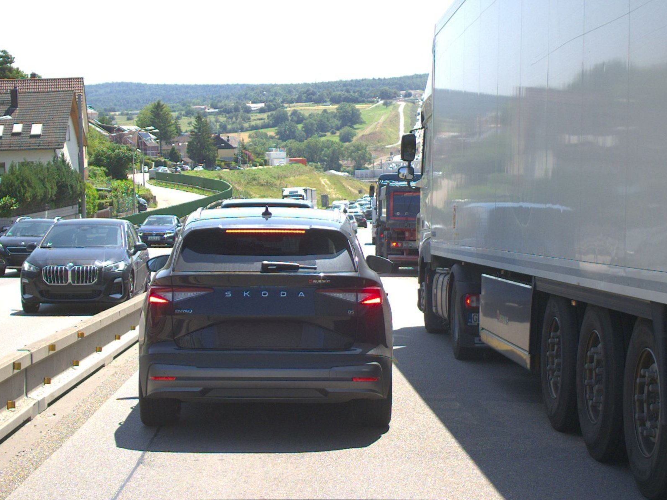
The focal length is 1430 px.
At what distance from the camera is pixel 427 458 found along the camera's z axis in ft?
30.6

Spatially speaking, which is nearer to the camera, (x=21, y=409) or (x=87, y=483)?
(x=87, y=483)

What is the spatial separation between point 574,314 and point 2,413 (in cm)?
399

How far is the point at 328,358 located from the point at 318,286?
1.56 ft

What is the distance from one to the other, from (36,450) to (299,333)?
76.3 inches

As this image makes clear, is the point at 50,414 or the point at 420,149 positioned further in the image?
the point at 420,149

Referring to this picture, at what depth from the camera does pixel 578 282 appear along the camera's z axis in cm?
955

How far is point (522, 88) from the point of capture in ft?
39.0

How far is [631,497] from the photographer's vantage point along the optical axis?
8.01 meters

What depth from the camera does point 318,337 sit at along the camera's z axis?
9.35m

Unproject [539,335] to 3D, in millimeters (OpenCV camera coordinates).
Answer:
(1632, 672, 11367)

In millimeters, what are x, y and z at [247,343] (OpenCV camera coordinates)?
(-565, 609, 9356)

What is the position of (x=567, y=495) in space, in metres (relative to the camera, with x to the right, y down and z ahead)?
(1.31, 1.37, 8.06)

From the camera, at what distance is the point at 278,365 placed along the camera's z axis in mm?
9316

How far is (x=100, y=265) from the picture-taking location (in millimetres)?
23926

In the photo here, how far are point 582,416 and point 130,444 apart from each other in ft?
10.0

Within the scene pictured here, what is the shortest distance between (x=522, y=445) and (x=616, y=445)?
4.02 feet

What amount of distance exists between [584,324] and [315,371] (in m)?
1.87

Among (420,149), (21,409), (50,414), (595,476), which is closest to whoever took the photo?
(595,476)

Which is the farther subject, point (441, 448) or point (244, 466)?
point (441, 448)

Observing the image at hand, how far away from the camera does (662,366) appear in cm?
773

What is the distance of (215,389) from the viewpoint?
9296mm

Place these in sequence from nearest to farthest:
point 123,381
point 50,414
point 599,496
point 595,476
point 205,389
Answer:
1. point 599,496
2. point 595,476
3. point 205,389
4. point 50,414
5. point 123,381
